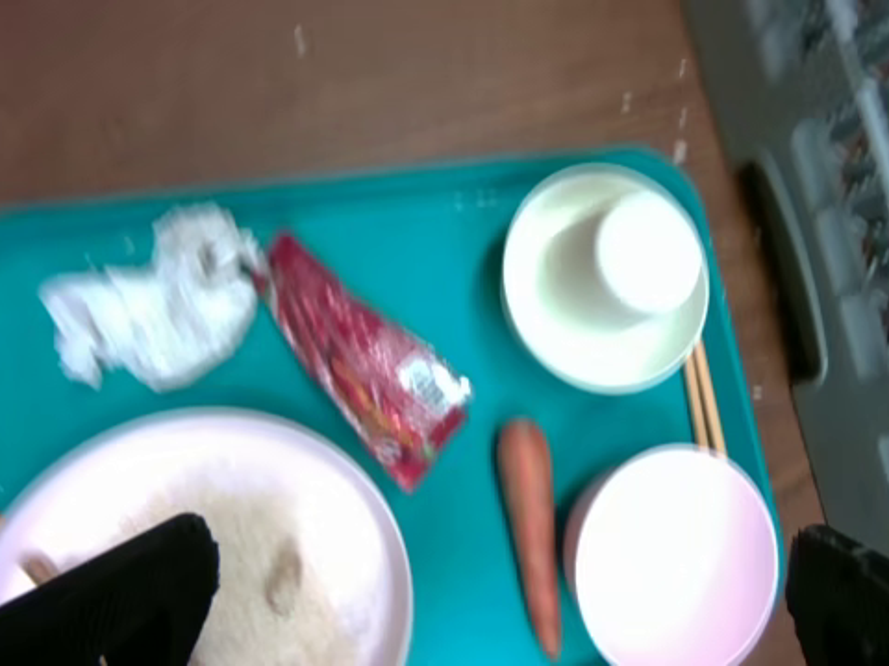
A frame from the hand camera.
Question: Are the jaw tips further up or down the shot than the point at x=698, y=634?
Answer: up

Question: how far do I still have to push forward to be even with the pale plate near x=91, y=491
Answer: about 13.9 cm

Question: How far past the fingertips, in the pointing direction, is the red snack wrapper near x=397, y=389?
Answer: about 20.2 cm

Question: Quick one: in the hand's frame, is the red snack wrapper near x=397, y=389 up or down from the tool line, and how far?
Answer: down: 9.3 cm

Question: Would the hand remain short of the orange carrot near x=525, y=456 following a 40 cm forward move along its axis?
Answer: nope

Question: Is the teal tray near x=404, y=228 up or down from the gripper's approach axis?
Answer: down

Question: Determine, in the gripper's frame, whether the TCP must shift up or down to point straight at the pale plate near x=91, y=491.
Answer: down

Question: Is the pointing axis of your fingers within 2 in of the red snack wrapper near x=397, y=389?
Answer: nope

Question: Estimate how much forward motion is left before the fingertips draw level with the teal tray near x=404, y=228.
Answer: about 26.1 cm

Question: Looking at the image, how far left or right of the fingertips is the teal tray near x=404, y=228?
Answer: left: 5.6 cm

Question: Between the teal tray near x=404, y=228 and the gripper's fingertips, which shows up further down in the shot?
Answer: the gripper's fingertips

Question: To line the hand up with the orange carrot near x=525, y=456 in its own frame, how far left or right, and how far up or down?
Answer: right: 1.1 cm / down: 12.3 cm

